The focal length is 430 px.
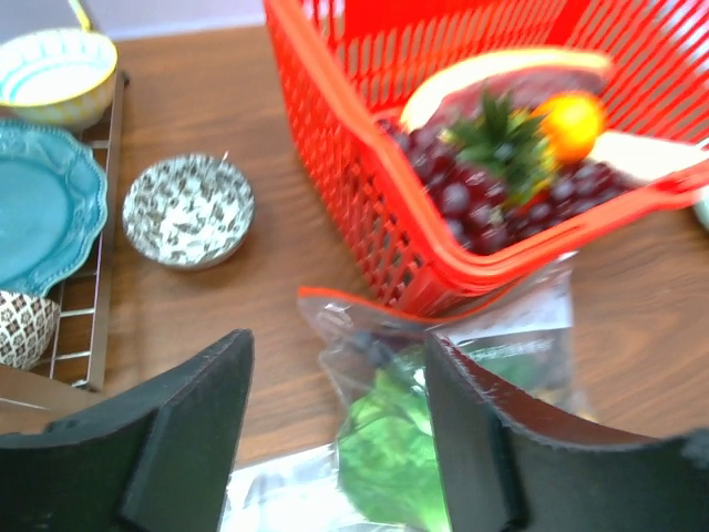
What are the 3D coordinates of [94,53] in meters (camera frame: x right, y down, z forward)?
(-0.274, -0.221, 0.438)

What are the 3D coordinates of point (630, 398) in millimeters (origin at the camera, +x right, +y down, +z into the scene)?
(270, 129, 428)

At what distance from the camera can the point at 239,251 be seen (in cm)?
44.3

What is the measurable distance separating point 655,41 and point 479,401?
1.847ft

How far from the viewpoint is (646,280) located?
1.589ft

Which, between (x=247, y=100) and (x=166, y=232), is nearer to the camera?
(x=166, y=232)

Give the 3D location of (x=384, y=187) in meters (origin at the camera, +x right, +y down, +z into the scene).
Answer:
(0.012, -0.042, 0.221)

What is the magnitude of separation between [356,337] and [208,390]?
0.795 feet

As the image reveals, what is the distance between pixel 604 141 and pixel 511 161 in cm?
20.9

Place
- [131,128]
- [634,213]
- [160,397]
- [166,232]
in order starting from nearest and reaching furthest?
1. [160,397]
2. [634,213]
3. [166,232]
4. [131,128]

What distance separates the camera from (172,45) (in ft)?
1.774

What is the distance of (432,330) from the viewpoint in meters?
0.329

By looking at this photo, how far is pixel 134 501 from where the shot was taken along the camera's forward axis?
0.230 ft

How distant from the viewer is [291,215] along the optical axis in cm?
46.6

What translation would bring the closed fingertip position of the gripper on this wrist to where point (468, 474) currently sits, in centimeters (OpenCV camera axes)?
(3.1, 2.0, -5.6)

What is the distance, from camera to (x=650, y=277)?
19.14 inches

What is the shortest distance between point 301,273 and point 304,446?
0.164 m

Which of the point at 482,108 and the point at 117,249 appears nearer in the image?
the point at 482,108

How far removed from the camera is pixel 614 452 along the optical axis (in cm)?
4.2

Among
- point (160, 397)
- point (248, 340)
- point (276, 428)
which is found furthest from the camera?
point (276, 428)

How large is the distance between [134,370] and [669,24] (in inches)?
25.29

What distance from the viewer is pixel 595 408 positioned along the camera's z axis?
420 mm

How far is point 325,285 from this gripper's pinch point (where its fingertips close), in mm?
292

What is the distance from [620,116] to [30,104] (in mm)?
638

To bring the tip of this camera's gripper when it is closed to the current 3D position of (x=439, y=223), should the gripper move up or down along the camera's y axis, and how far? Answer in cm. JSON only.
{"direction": "up", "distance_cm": 4.6}

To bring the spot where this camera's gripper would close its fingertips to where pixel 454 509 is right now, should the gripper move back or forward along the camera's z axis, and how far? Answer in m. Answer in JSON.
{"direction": "back", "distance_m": 0.043}
